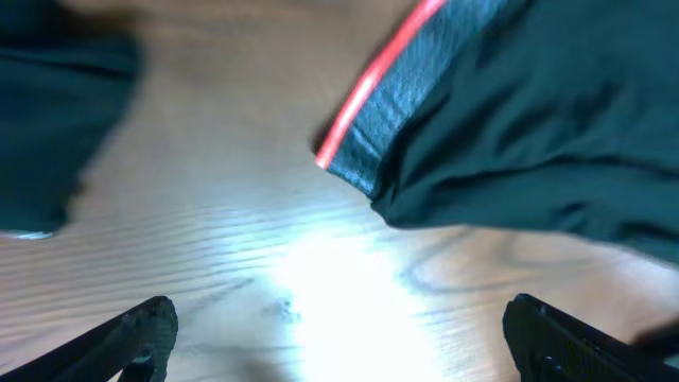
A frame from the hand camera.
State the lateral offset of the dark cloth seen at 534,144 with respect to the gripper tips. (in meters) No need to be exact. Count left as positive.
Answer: -0.16
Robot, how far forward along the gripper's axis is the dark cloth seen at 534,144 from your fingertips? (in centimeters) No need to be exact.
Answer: 21
